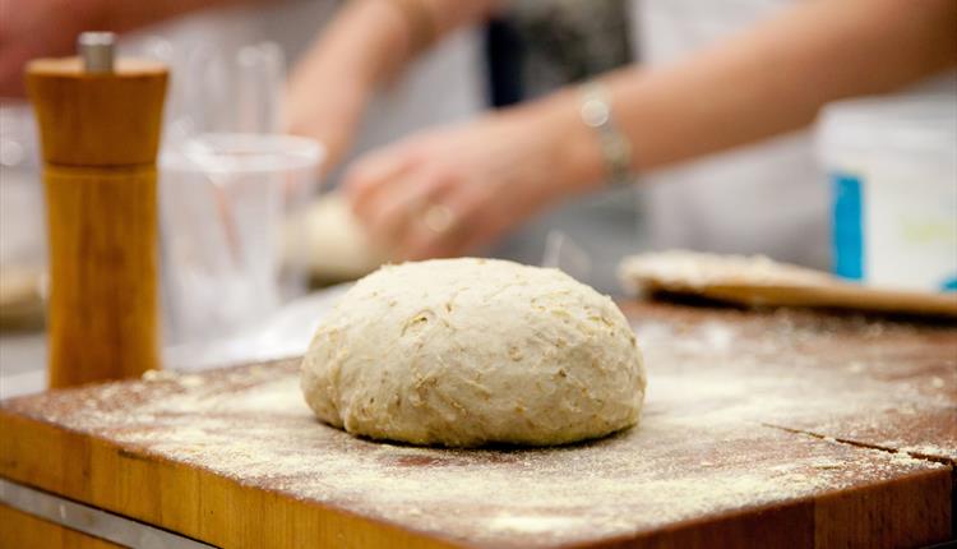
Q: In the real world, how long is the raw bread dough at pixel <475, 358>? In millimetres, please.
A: 175 mm
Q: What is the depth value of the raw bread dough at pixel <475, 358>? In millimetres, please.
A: 1121 mm
